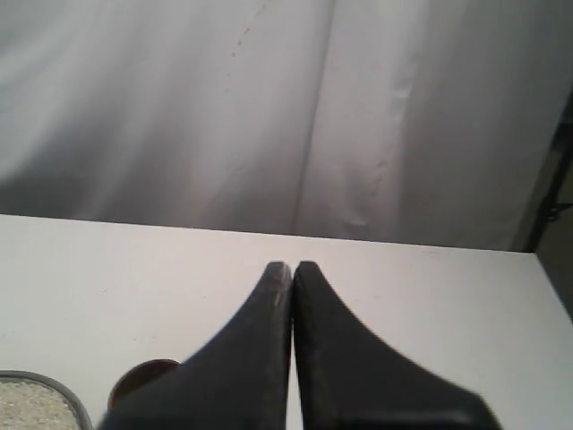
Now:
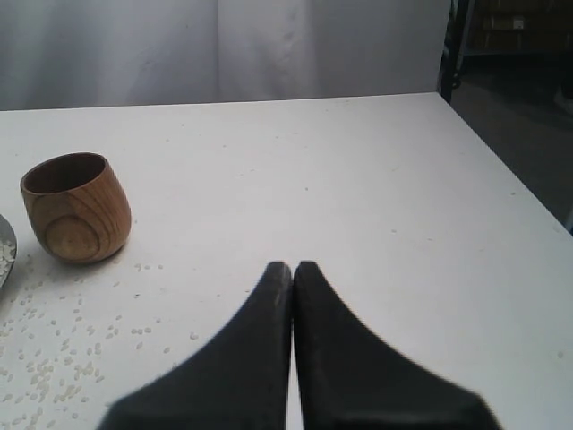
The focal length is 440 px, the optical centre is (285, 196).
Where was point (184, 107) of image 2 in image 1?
[265, 241]
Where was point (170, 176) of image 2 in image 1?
hidden
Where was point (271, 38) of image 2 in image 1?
[359, 166]
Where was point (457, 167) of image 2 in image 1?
[556, 384]
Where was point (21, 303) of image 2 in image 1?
out of view
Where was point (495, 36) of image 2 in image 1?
out of view
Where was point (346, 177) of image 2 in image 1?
hidden
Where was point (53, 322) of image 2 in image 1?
out of view
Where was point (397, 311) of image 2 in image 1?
out of view
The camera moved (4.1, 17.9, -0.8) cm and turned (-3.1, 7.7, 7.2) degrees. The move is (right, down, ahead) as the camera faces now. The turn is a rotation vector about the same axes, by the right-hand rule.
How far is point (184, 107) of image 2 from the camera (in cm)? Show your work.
Match in image 1: (265, 241)
Lens distortion: small
Corrected for the turn = (265, 241) rotated by (3.1, -7.7, -7.2) degrees = (210, 223)
Parallax in y = 223 - 107 = 116 px
Pixels from centre = 223 - 196 = 27 px
Depth = (focal length × move down - pixels from centre × move ahead) / parallax = (440 × 17.9 - 27 × (-0.8)) / 116 = (7876 - (-21.6)) / 116 = 7897.6 / 116 = 68.1 cm
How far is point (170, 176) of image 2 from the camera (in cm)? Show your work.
Match in image 1: hidden, so can't triangulate
Estimated depth ≈ 51.9 cm
